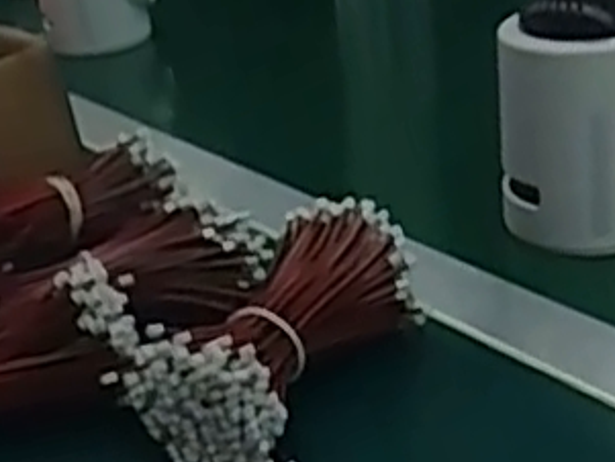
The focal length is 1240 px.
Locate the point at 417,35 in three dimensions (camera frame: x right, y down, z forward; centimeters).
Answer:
(12.7, -22.4, 142.9)

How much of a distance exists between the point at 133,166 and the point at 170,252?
0.048 metres

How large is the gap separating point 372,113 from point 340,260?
112.3 cm

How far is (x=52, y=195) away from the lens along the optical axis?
530 mm

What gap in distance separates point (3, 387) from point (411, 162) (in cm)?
121.6

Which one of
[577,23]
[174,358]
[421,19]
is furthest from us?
[421,19]

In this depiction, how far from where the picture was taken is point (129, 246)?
0.519 metres

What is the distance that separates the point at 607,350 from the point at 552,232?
93mm

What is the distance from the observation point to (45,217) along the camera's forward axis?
526 mm

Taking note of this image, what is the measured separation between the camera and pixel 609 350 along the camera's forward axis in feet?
1.528

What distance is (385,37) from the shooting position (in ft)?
4.722

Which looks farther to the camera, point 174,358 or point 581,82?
point 581,82

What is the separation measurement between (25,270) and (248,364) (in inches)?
5.60

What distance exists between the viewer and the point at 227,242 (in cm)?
52.4

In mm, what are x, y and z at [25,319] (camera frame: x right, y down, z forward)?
(-106, 33, 468)

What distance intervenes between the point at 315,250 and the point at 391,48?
3.315ft

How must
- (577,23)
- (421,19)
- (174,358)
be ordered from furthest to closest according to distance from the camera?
1. (421,19)
2. (577,23)
3. (174,358)

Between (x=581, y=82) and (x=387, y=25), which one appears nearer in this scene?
(x=581, y=82)

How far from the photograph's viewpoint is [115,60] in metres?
0.927

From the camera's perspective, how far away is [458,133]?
1.563m

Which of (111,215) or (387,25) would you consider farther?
(387,25)

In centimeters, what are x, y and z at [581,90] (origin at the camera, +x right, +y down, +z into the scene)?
(11.5, -5.9, 51.8)

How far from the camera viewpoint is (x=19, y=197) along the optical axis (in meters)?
0.519
